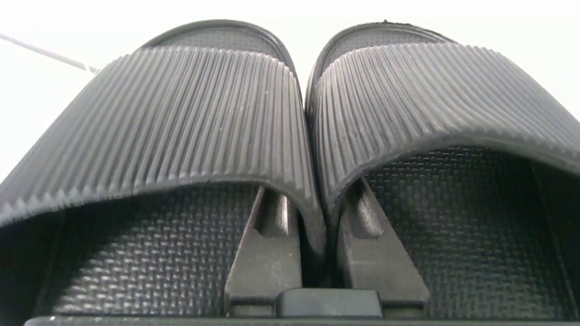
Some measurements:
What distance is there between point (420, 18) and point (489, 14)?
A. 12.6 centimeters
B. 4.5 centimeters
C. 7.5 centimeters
C.

